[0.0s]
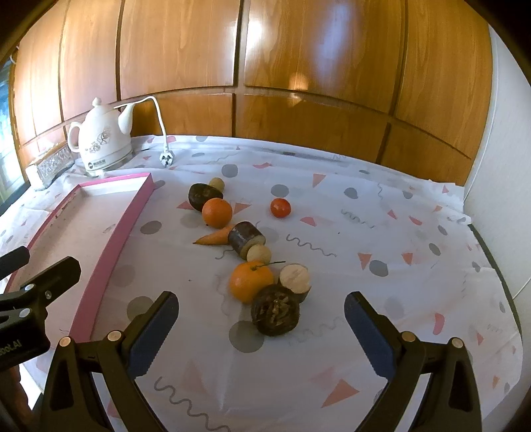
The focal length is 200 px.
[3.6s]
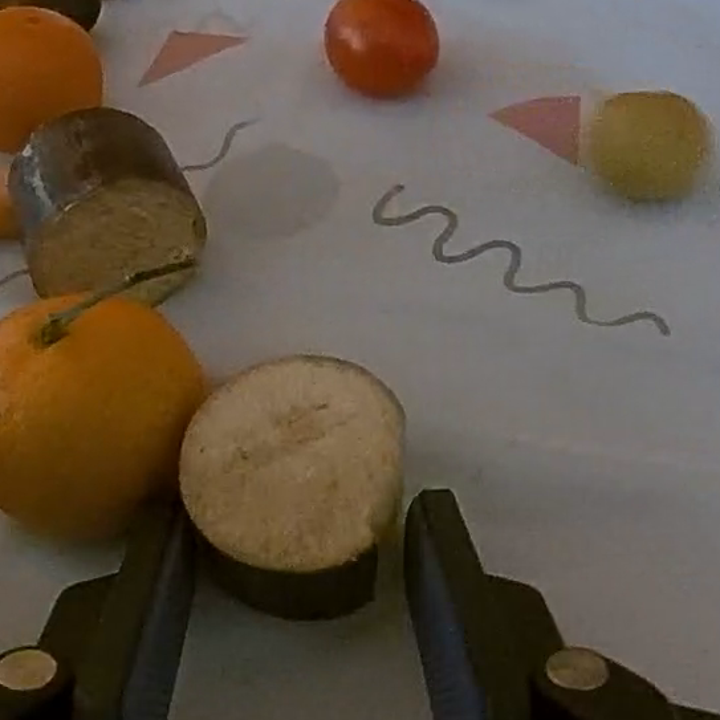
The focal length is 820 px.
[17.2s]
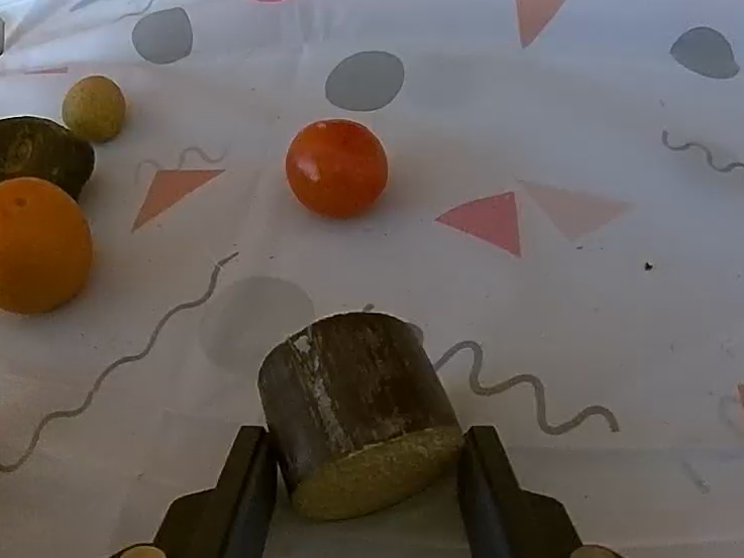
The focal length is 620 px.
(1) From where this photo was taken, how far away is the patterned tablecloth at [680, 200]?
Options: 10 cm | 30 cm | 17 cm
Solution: 17 cm
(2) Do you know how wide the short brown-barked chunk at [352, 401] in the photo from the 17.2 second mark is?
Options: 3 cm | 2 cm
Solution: 3 cm
